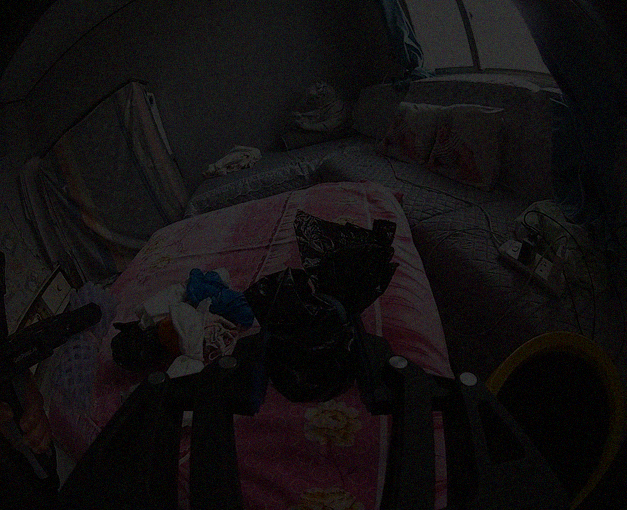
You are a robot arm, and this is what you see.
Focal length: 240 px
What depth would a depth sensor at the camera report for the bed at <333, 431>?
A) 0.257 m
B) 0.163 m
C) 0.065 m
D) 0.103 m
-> B) 0.163 m
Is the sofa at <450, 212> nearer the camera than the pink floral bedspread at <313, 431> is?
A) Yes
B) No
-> B) No
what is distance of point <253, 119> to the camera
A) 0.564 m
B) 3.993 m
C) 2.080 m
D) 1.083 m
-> C) 2.080 m
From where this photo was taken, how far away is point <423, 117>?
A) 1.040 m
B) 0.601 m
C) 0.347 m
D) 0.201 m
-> A) 1.040 m
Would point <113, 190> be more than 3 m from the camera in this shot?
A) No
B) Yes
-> A) No
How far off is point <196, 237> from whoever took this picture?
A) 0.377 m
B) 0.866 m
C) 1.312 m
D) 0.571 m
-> D) 0.571 m
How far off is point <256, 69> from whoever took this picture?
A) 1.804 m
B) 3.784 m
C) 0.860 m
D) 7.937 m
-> A) 1.804 m
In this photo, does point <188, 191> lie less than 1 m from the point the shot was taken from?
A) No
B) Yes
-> A) No
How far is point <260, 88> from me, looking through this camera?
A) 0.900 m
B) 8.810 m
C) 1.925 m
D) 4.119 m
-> C) 1.925 m
